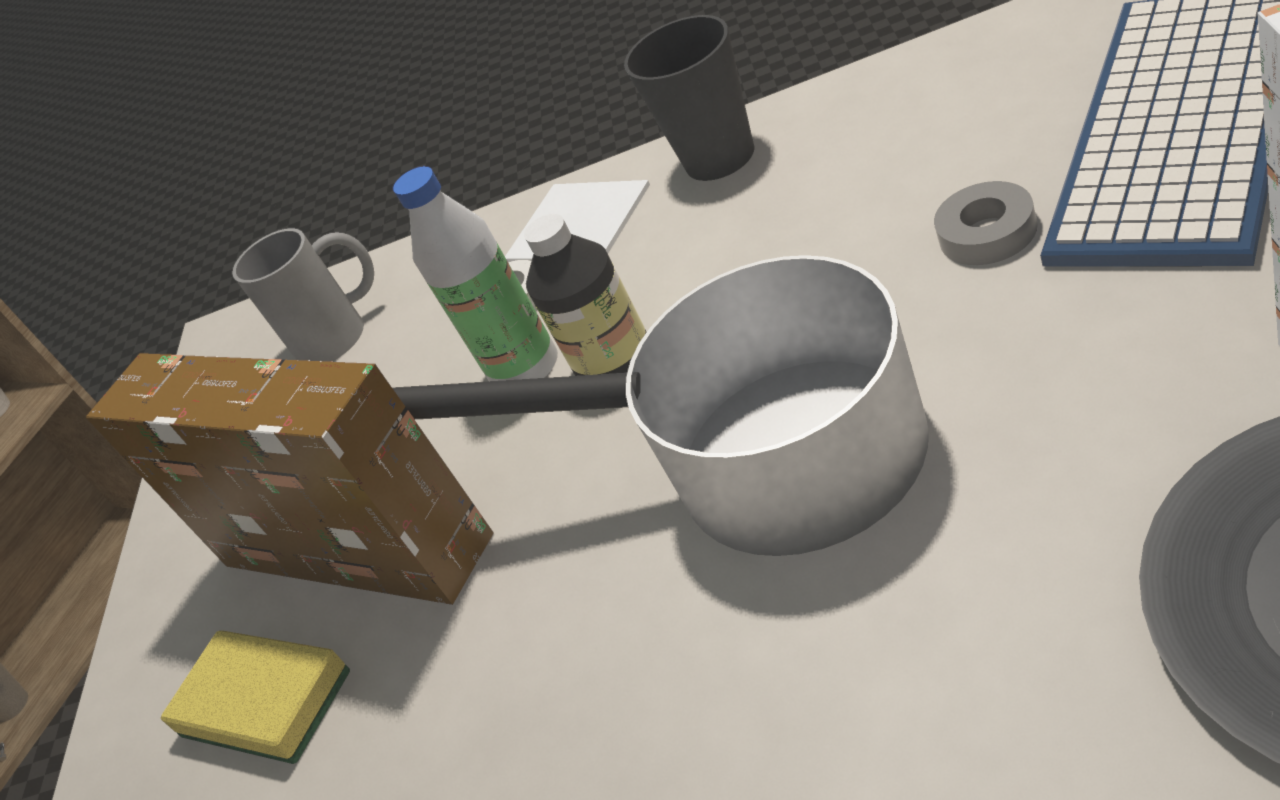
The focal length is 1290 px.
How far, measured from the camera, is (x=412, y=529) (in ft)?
2.690

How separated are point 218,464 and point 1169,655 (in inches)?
22.69

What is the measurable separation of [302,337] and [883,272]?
493 mm

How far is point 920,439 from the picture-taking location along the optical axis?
78.7 cm

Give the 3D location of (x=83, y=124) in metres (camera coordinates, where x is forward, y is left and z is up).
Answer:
(3.668, 1.579, 0.782)

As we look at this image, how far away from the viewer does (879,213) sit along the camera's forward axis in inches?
38.65

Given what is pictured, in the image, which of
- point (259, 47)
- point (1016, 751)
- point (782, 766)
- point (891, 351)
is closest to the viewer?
point (1016, 751)

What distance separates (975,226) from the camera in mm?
930

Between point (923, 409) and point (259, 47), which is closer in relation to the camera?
point (923, 409)

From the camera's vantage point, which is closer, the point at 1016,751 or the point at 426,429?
the point at 1016,751

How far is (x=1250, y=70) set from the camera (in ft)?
2.992

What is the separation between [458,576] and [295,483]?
0.125m

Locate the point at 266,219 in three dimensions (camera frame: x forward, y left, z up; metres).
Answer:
(2.829, 0.817, 0.395)

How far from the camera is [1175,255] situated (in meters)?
0.822

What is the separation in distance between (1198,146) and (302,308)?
0.699 metres

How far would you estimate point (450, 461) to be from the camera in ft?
3.162

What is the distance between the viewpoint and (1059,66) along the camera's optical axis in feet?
3.372
